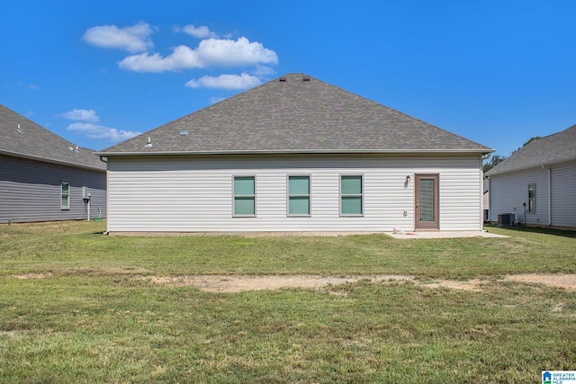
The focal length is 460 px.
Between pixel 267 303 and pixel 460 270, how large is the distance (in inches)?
173

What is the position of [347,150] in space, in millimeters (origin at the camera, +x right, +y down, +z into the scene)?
(2043, -1413, 15750)

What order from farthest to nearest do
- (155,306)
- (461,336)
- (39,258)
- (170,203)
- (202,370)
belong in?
1. (170,203)
2. (39,258)
3. (155,306)
4. (461,336)
5. (202,370)

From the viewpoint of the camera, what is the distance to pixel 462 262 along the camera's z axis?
9.86 m

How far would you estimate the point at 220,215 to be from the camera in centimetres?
1630

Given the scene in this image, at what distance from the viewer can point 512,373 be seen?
3.57 m

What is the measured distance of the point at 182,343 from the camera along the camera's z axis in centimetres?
434

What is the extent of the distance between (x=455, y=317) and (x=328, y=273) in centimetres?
338

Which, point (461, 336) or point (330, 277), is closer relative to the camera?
point (461, 336)

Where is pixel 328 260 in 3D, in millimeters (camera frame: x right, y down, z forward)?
(909, 1519, 10242)

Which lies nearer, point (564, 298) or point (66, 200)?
point (564, 298)

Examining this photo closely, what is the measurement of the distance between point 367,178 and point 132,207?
27.4 ft

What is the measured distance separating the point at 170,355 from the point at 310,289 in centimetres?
336

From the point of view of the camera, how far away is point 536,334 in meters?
4.57

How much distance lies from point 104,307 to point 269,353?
2780 mm

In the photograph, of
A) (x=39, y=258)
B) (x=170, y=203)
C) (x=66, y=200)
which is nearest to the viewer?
(x=39, y=258)

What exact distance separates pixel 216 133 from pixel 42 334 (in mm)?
12879

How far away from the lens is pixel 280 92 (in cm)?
1966

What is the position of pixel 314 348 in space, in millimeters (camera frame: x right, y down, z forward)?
(241, 1420, 4184)

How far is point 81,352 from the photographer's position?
160 inches

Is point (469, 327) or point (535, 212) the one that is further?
point (535, 212)

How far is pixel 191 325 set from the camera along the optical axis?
16.3 ft

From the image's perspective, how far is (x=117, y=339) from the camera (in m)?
4.45
